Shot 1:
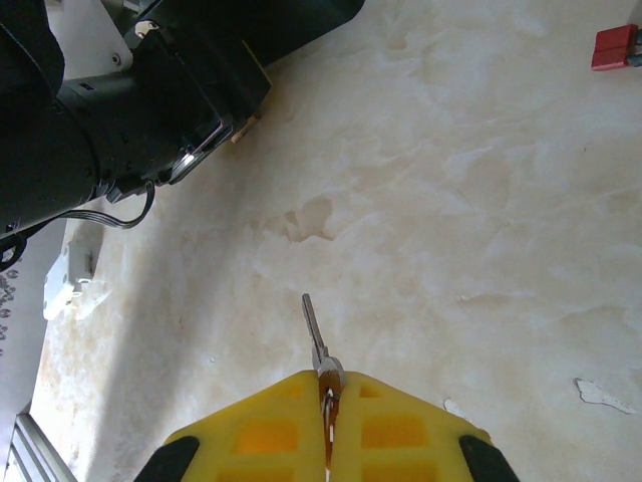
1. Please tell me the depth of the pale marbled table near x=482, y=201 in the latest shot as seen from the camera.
170 millimetres.
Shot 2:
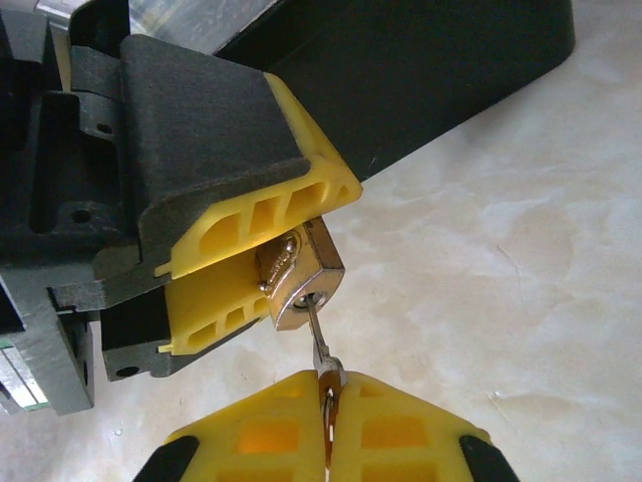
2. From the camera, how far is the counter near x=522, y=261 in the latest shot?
129 millimetres.
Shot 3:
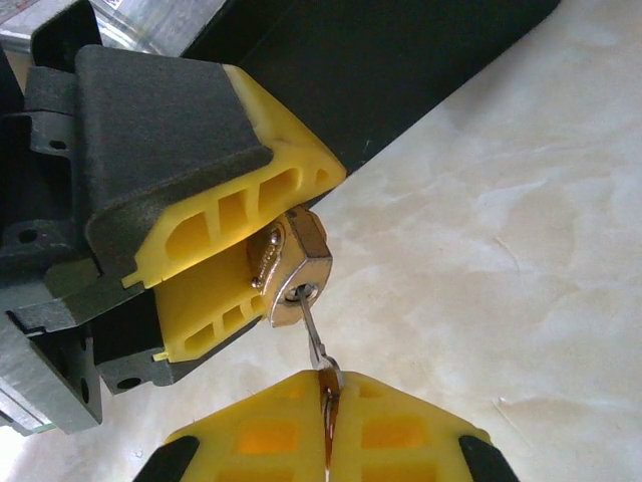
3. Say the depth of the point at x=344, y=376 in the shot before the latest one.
87 millimetres.
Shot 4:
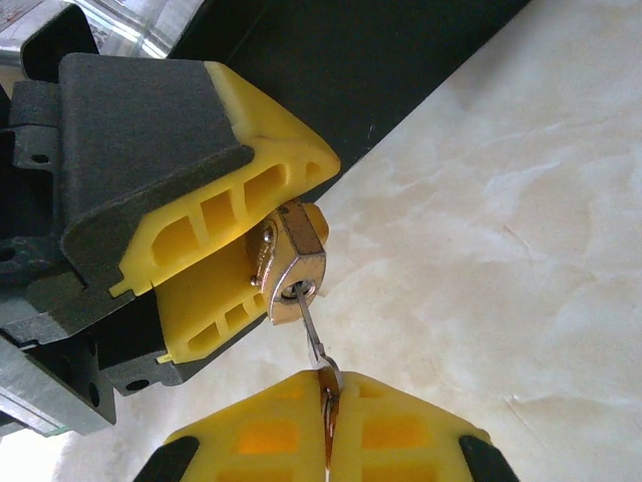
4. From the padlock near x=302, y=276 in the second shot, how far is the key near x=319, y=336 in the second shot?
17 millimetres.
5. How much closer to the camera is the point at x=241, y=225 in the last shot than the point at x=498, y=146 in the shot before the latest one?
44 millimetres.
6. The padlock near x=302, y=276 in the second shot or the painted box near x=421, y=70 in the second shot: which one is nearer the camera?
The padlock.
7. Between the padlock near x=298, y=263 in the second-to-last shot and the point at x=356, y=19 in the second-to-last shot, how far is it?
78 millimetres.
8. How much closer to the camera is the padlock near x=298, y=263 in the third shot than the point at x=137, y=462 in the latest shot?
141 millimetres.
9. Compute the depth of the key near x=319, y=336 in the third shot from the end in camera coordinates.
104 millimetres.
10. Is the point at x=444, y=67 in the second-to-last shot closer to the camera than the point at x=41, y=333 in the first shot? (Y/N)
Y.
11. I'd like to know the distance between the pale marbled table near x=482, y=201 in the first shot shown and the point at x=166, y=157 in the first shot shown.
168 millimetres.
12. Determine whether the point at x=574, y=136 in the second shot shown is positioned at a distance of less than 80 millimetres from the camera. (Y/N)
N.
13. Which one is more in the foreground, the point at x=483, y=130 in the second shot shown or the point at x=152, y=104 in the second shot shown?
The point at x=152, y=104 in the second shot shown.
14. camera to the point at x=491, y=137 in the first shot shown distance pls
171 millimetres.
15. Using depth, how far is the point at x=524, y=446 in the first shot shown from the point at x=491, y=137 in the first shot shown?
124 millimetres.
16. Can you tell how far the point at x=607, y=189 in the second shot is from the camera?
123 millimetres.
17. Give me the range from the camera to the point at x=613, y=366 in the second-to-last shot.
94 millimetres.
